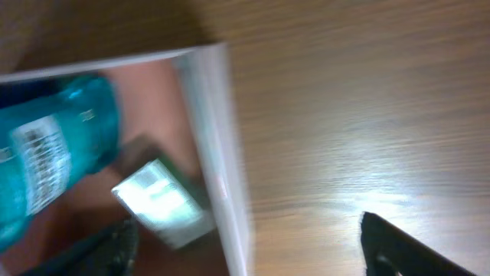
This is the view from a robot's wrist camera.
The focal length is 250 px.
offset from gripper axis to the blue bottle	left 11.5 centimetres, up 1.2 centimetres
